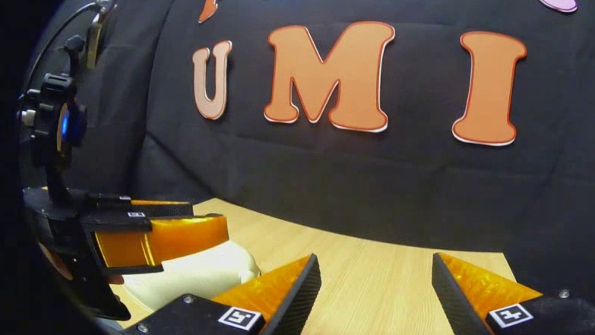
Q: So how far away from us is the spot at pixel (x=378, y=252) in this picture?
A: Around 61.7 cm.
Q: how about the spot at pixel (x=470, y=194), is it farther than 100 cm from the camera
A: No.
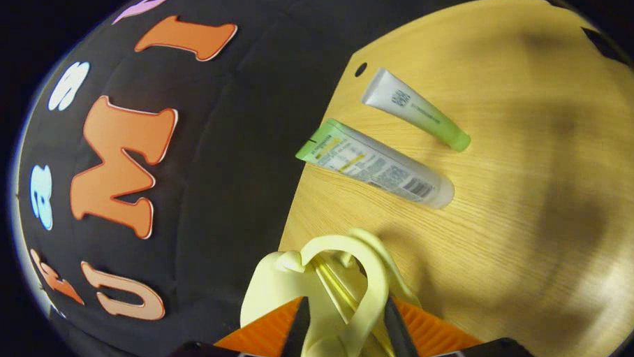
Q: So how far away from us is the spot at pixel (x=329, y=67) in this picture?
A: Around 59.9 cm.
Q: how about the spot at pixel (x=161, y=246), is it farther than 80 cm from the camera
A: No.
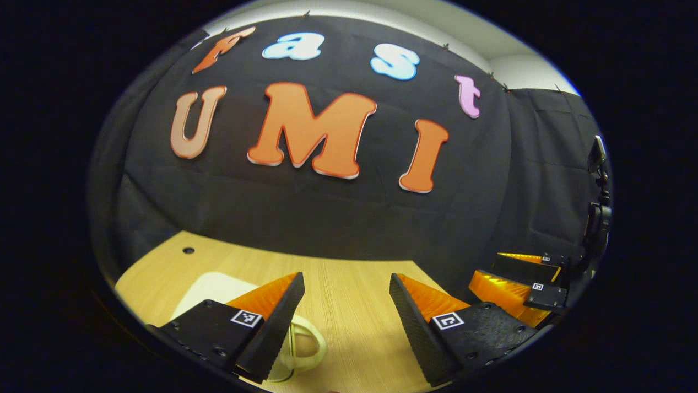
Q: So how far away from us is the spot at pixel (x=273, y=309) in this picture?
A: Around 7.9 cm.
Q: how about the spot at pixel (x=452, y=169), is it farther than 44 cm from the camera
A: Yes.
